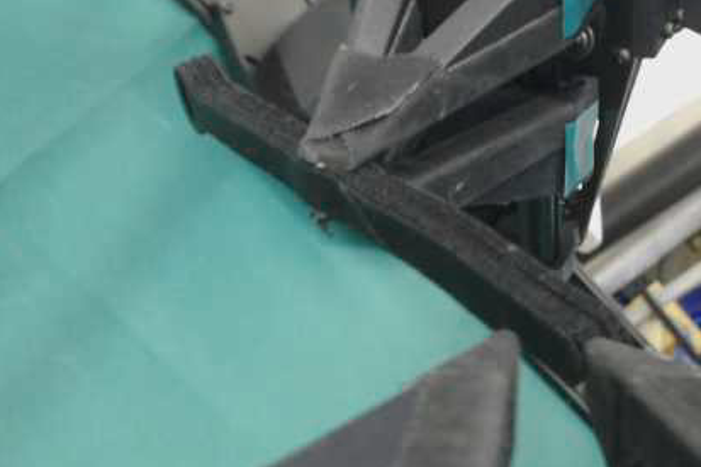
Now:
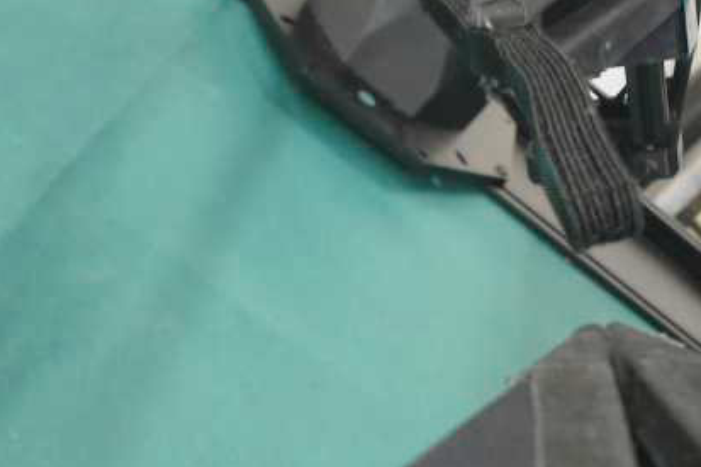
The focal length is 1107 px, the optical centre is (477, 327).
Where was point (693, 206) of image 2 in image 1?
[648, 275]
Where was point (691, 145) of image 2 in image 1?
[655, 215]
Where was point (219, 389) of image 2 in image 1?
[110, 428]
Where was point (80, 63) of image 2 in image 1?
[29, 81]
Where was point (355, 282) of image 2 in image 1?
[271, 332]
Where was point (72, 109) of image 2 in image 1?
[12, 127]
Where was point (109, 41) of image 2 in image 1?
[64, 61]
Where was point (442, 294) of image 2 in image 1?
[358, 353]
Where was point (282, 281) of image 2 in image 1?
[196, 323]
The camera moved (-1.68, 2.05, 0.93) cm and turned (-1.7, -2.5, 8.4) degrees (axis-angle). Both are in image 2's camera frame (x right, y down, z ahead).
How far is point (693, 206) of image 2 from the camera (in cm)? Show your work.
In image 1: (648, 275)
Lens distortion: small
Without the rotation = (648, 275) rotated by (1.7, 2.5, -8.4) degrees = (686, 213)
Disparity in x = 686 − 693 = -7 px, too small to triangulate
Depth by eye ≈ 335.6 cm
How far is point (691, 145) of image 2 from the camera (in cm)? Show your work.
In image 1: (655, 215)
Lens distortion: small
Without the rotation = (655, 215) rotated by (1.7, 2.5, -8.4) degrees = (685, 152)
Disparity in y = 152 − 145 = 7 px, too small to triangulate
Depth by eye ≈ 313.1 cm
